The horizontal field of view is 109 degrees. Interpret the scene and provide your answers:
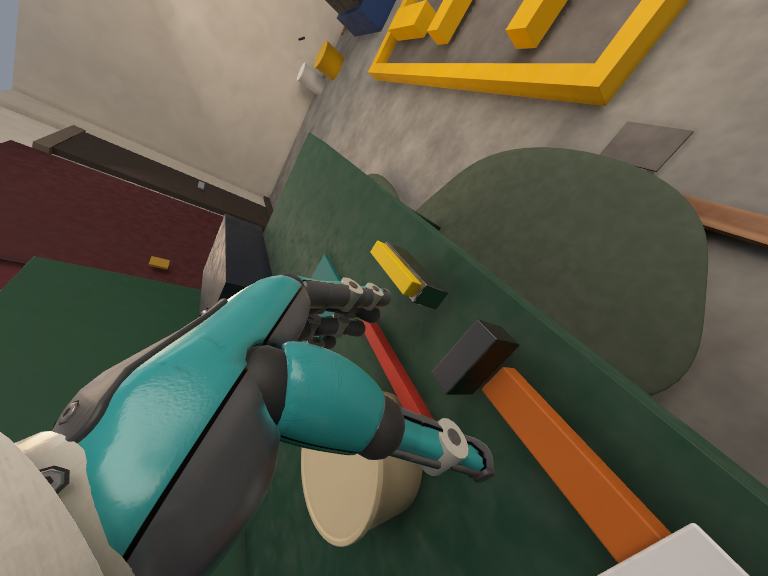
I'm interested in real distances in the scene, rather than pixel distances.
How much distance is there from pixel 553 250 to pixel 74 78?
5769 mm

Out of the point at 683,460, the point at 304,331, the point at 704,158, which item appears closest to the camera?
the point at 304,331

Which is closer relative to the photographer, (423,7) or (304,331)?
(304,331)

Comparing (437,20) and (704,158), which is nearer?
(704,158)

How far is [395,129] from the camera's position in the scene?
7.928ft

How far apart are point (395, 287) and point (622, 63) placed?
1.399m

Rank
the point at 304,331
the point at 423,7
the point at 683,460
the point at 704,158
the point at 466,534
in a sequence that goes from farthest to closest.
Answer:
the point at 423,7, the point at 704,158, the point at 466,534, the point at 683,460, the point at 304,331

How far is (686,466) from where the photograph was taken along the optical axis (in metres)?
0.203

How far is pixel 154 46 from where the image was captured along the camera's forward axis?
3.622m

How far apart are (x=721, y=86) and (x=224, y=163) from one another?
5542 millimetres

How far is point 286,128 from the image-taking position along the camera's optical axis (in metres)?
4.744

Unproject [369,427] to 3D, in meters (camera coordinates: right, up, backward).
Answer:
(-0.003, -0.030, -0.060)

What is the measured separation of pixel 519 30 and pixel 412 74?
0.989m

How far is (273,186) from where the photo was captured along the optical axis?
17.024ft

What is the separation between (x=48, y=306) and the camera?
885 millimetres

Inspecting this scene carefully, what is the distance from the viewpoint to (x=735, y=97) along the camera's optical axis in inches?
35.06

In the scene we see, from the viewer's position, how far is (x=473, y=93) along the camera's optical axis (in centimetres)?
179.6

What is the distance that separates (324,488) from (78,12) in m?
5.723

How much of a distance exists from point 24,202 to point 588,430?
3.451 metres

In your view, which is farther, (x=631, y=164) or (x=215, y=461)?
(x=631, y=164)

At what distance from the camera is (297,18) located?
4021mm

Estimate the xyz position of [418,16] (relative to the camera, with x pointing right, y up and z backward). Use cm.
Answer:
(27.7, 218.0, -221.7)

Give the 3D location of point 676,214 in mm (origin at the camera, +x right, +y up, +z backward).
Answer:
(907, 228, -857)
